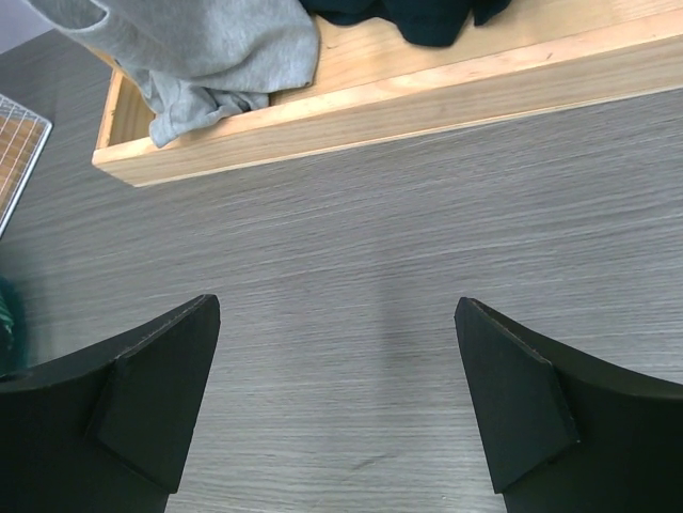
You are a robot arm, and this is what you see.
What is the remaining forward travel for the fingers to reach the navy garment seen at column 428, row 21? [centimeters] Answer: 26.0 cm
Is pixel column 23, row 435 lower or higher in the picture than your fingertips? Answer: Lower
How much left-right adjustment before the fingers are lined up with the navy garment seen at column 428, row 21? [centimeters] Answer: Right: 6.7 cm
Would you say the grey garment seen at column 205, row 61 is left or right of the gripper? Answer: Left
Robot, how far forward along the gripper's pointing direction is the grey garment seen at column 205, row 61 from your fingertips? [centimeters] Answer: 23.8 cm
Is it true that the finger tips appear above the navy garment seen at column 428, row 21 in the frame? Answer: No
